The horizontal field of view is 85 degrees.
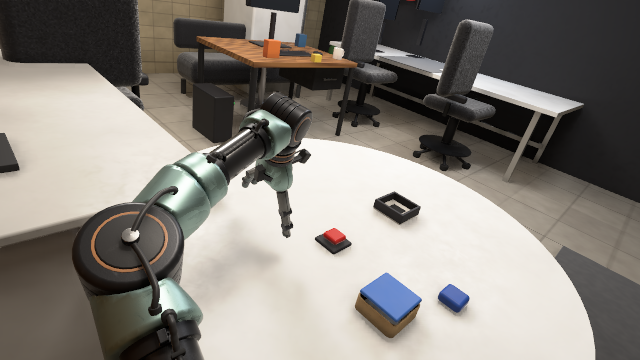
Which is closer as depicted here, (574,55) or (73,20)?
(73,20)

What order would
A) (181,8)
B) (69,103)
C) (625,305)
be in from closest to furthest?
(69,103) → (625,305) → (181,8)

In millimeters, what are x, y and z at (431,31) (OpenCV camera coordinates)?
(1469, -1956, 4602)

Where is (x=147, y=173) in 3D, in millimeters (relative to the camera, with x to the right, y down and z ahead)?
(-418, -16, 846)

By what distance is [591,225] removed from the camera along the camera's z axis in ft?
9.380

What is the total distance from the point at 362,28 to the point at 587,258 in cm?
271.9

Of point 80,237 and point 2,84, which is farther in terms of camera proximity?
point 2,84

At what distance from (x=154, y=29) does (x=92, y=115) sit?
12.183ft

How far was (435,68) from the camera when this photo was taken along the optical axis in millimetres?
3857

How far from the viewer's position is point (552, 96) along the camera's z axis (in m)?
3.664

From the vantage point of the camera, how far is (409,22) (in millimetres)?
4791

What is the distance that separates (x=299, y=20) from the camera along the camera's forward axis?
438.3 cm

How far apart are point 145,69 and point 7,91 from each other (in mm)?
3557

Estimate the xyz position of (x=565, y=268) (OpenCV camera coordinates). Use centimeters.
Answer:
(155.8, 56.2, 221.7)

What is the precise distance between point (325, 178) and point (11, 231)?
2.454 feet

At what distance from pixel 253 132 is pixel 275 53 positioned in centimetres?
243.3

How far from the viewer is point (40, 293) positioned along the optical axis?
709 millimetres

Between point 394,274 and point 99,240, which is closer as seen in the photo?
point 99,240

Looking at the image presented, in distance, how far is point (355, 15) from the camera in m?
3.358

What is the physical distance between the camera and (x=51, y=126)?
968 millimetres

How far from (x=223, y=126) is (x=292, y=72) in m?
0.927

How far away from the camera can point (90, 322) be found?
82.3 cm

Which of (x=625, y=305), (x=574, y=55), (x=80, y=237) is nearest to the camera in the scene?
(x=80, y=237)
